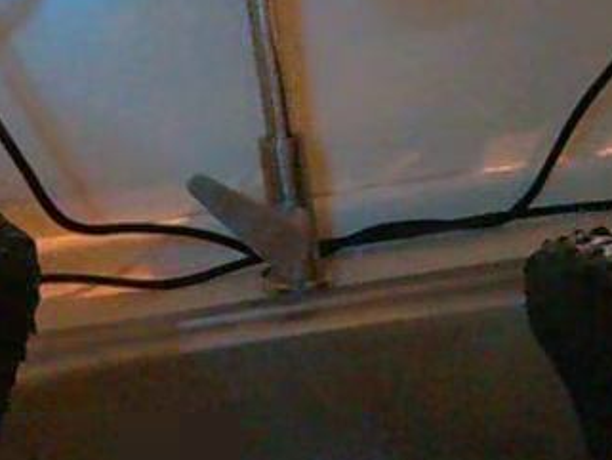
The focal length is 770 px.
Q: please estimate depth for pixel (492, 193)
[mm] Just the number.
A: 513
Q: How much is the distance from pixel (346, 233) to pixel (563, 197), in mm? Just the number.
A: 145
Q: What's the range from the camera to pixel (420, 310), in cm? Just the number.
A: 42.7
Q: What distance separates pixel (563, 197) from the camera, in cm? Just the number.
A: 51.8
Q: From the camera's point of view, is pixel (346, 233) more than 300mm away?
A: Yes.
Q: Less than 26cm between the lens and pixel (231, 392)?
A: No.
